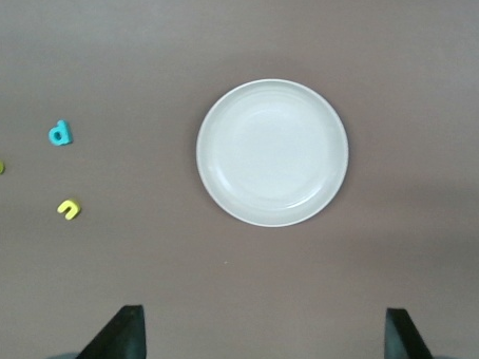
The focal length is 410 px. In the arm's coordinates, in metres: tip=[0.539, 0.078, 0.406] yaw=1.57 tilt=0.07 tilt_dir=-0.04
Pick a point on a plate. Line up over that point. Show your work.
Plate: pixel (273, 150)
Where the gripper would land: (285, 158)
Error right in the image ≈ -0.016 m
Error up in the image ≈ 0.012 m
Image right, in the arm's axes = (cos(yaw), sin(yaw)) = (cos(1.57), sin(1.57)) = (0.001, 1.000)
Image up, in the arm's axes = (-sin(yaw), cos(yaw)) = (-1.000, 0.001)
Move = error right × image right + error up × image up = -0.016 × (0.001, 1.000) + 0.012 × (-1.000, 0.001) = (-0.012, -0.016) m
Target = tip + move = (0.539, 0.078) + (-0.012, -0.016) = (0.527, 0.062) m
Distance to move = √((-0.012)² + (-0.016)²) = 0.02000 m
Already lined up (within 0.02 m)? 0.02000 ≥ 0.02, so no
